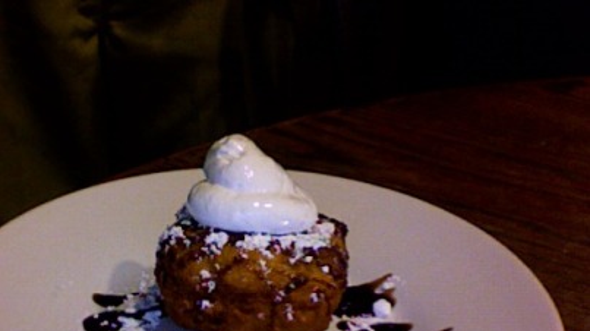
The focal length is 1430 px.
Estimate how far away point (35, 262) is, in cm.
61.0
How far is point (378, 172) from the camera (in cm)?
72.3
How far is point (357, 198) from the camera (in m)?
0.667
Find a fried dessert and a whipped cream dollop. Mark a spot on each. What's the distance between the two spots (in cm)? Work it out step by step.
Fried dessert: at (251, 254), depth ≈ 57.7 cm
Whipped cream dollop: at (248, 192), depth ≈ 58.2 cm
Difference across the image ≈ 2.5 cm
Depth difference = 58.2 - 57.7 = 0.5 cm
Distance = sqrt(difference across the image^2 + depth difference^2) = sqrt(2.5^2 + 0.5^2) = 2.5 cm
